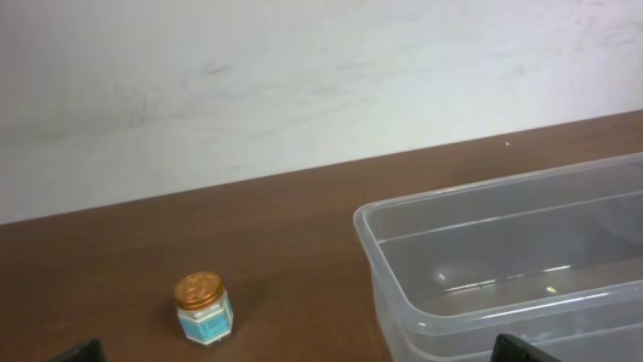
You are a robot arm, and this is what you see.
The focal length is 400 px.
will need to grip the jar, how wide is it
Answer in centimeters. ~4 cm
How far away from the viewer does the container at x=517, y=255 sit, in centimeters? ~34 cm
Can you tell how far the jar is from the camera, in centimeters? ~32 cm
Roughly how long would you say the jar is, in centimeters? ~6 cm
